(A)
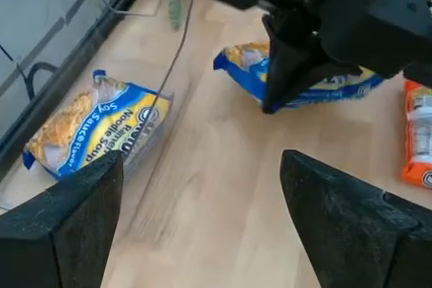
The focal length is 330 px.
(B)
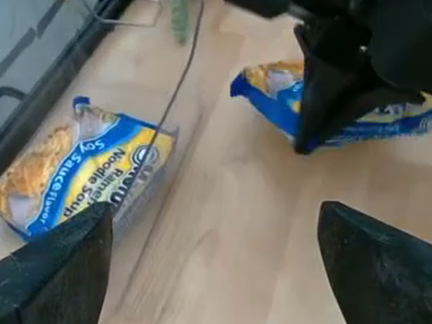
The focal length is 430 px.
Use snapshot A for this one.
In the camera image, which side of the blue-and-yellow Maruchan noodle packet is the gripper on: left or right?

right

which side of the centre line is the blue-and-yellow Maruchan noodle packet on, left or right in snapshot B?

left

